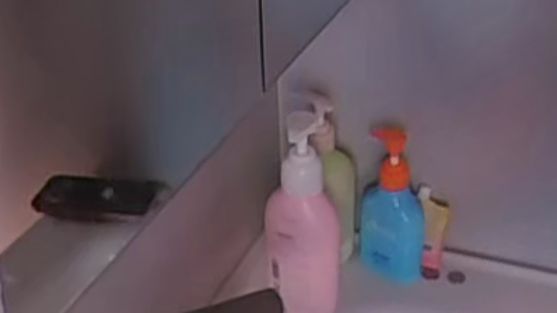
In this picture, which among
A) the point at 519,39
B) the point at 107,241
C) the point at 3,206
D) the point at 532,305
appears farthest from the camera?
the point at 3,206

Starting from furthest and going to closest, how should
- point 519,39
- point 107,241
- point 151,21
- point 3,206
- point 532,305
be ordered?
point 3,206 > point 151,21 > point 107,241 > point 532,305 > point 519,39

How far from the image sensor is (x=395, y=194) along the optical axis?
34.23 inches

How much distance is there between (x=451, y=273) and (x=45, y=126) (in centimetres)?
67.4

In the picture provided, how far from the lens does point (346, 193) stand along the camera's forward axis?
0.918 m

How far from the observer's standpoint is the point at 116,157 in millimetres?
1377

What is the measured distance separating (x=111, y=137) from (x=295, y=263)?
615mm

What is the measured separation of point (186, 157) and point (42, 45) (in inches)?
14.62

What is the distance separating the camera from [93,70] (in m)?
1.180

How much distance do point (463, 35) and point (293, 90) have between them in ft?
0.586

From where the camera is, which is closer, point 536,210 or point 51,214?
point 536,210

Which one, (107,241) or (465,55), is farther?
(107,241)

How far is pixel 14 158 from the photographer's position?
51.45 inches

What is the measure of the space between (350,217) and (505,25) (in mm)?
287

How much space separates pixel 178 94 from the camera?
128.4 cm

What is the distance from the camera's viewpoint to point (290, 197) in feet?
2.535

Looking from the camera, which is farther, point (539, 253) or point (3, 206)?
point (3, 206)

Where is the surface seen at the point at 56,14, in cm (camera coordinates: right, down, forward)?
(-28.6, -18.4, 108.2)

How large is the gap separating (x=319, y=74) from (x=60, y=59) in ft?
1.570

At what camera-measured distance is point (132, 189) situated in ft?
3.547

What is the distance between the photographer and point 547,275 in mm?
883

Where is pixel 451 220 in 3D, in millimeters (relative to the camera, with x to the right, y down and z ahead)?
(197, 73, 923)

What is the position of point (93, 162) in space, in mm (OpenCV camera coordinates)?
(-307, 10, 1383)
